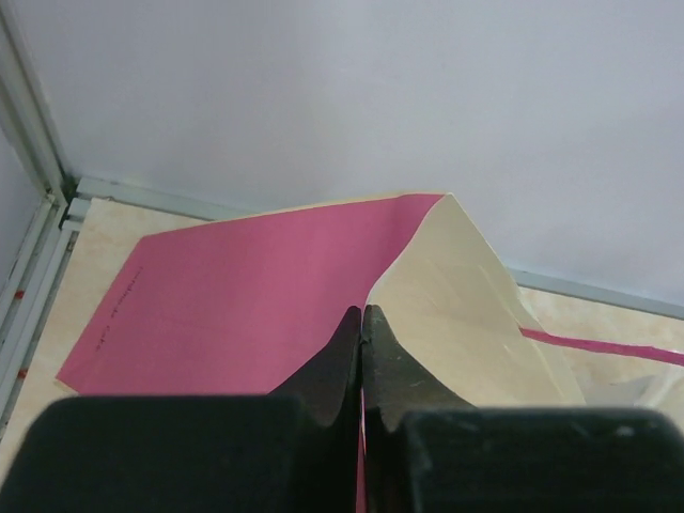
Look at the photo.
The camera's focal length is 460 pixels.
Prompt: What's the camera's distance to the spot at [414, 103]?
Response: 41.4 cm

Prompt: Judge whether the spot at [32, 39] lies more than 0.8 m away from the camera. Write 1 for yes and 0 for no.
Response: 0

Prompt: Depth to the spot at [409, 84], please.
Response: 39.7 cm

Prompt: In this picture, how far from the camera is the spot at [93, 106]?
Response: 44.8 cm

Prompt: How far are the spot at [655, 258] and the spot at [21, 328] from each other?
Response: 77.2 cm

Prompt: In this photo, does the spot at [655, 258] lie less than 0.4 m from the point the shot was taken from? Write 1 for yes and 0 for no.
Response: 0

